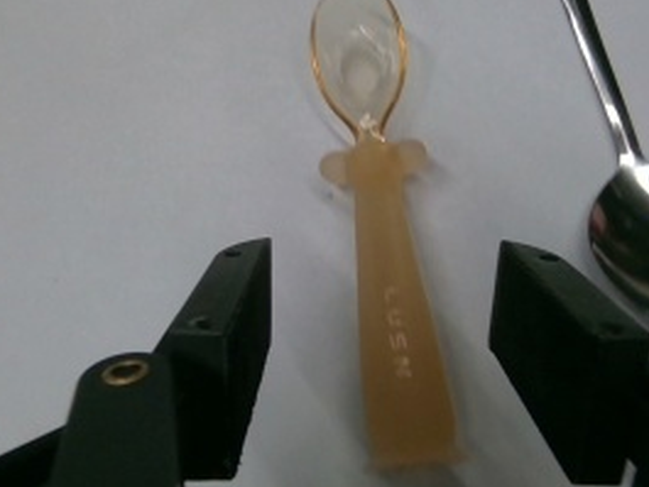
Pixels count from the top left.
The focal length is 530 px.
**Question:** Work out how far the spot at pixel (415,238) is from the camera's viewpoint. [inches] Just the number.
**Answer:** 5.3

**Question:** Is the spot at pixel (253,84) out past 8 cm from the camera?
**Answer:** yes

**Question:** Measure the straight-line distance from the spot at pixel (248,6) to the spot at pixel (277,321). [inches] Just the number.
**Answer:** 4.3

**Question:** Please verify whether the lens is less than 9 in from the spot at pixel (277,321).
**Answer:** yes

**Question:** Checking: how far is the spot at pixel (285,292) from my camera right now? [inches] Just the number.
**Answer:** 5.2

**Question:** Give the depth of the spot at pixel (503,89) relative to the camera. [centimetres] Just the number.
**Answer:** 14.9

